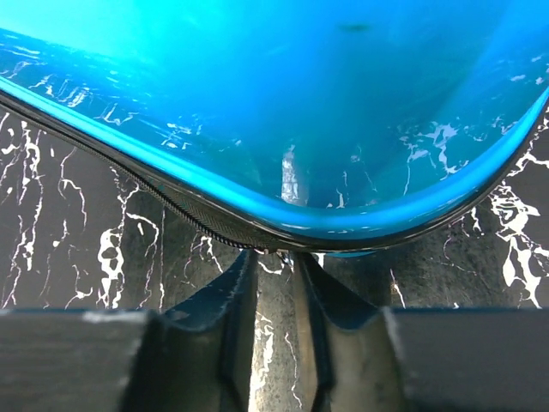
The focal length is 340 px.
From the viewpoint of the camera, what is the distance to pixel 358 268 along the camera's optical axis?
0.761ft

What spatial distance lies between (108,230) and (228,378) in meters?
0.252

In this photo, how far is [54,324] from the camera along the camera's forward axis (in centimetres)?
3.4

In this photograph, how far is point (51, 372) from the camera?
31mm

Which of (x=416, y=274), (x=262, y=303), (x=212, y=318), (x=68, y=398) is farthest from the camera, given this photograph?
(x=262, y=303)

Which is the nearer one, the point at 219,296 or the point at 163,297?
the point at 219,296

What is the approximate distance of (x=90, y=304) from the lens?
0.281m

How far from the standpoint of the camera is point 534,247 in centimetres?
20.7

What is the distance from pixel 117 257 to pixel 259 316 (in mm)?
135

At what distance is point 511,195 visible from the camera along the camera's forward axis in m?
0.217

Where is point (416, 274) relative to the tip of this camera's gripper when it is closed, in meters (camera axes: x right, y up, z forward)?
(0.093, -0.023, 0.072)

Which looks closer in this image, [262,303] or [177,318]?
[177,318]

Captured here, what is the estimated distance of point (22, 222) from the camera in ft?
1.058

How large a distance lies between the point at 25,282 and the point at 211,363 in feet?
1.078

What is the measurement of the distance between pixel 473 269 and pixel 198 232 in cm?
19.8

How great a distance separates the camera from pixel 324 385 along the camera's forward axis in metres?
0.074

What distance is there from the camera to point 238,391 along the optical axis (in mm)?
103

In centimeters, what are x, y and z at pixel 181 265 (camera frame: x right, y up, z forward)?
(-7.7, -4.5, 26.8)

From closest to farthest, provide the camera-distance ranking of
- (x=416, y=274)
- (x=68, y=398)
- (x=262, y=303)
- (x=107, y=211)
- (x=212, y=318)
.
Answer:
1. (x=68, y=398)
2. (x=212, y=318)
3. (x=416, y=274)
4. (x=262, y=303)
5. (x=107, y=211)

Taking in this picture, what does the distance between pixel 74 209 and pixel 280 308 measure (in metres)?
0.215

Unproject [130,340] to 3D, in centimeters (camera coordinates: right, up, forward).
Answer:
(-1.6, -1.5, 3.7)

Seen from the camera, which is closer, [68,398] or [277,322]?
[68,398]

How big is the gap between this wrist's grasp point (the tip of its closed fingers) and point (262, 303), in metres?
0.107

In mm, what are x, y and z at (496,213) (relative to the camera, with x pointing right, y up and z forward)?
(142, -2, 217)

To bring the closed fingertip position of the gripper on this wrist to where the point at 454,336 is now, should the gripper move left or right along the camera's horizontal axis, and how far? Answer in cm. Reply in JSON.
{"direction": "right", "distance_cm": 1.9}

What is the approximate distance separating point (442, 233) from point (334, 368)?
0.190m

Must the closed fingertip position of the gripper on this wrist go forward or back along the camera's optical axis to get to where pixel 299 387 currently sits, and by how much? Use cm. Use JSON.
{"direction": "forward", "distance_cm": 7.5}
